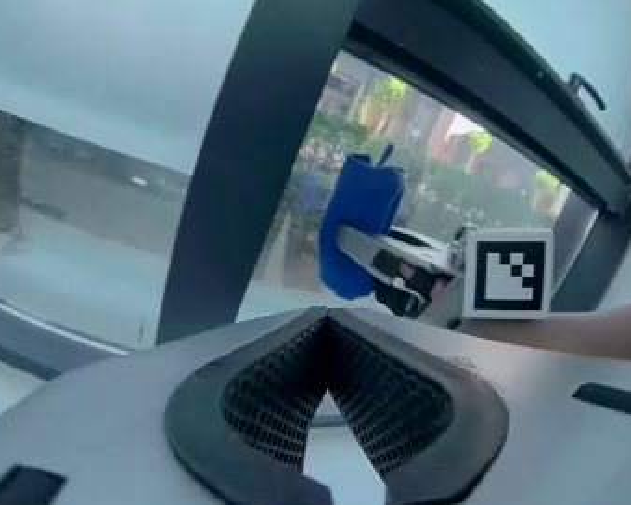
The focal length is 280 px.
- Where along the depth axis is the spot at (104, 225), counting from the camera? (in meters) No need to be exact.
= 0.38
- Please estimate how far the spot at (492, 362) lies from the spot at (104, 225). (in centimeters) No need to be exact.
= 48
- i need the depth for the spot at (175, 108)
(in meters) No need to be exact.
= 0.27
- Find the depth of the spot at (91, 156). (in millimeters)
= 310
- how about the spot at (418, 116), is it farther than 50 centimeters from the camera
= No.
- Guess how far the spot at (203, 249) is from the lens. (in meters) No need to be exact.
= 0.24
